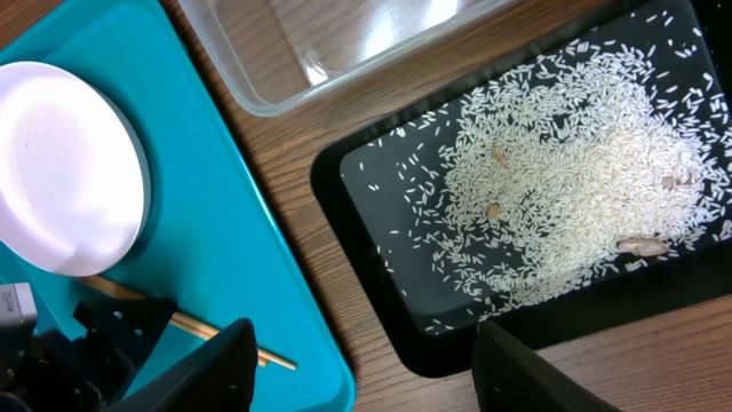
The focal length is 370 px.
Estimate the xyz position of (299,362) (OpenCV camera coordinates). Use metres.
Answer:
(-0.058, 0.144, 0.338)

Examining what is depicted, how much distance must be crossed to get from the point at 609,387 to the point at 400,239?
0.20 m

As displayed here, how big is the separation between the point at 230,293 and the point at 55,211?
7.30 inches

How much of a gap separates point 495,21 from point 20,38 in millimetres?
372

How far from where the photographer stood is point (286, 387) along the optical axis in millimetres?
348

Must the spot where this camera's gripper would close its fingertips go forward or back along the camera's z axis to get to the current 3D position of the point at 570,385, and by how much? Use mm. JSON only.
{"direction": "back", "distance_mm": 33}

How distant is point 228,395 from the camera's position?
7.9 centimetres

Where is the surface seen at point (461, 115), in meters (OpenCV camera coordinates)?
(0.069, -0.063, 0.261)

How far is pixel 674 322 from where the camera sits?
264mm

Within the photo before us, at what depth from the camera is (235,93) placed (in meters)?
0.19

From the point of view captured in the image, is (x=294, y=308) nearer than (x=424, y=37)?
No

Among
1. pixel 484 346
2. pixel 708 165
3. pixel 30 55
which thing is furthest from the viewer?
pixel 30 55

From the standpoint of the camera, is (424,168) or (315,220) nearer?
(424,168)

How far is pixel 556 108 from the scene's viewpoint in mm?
248

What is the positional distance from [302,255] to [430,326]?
0.398 feet

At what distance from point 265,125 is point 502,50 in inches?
7.14

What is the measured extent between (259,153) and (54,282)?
269 millimetres

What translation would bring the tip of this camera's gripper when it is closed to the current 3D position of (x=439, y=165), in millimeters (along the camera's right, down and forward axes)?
(57, -63, 177)

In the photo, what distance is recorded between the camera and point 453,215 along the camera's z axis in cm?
27.9

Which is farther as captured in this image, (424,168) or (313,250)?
(313,250)

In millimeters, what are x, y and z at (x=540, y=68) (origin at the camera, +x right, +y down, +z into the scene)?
(118, -90, 244)

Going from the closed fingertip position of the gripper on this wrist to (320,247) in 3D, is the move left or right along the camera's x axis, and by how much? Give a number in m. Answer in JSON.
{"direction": "left", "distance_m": 0.035}

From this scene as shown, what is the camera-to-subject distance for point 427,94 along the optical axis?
0.866 feet

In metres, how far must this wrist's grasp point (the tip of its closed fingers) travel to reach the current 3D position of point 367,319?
0.23

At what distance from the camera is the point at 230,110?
29.7 cm

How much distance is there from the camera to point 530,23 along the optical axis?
24.1 cm

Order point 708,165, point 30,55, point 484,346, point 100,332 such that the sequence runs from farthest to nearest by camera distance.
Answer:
point 30,55 → point 100,332 → point 708,165 → point 484,346
